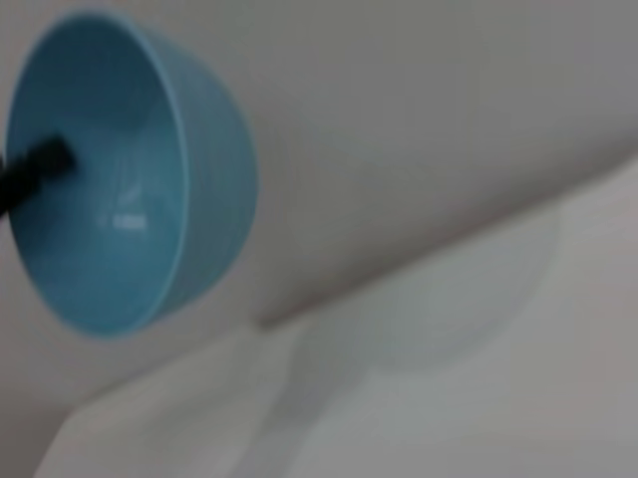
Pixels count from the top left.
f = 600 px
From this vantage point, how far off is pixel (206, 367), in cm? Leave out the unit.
59.4

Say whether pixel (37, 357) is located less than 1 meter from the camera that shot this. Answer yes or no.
Yes.

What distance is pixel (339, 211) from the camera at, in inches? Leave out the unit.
17.6

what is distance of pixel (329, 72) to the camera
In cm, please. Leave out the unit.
37.6

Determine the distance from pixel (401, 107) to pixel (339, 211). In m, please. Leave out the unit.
0.098

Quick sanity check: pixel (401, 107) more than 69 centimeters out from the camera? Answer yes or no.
No.

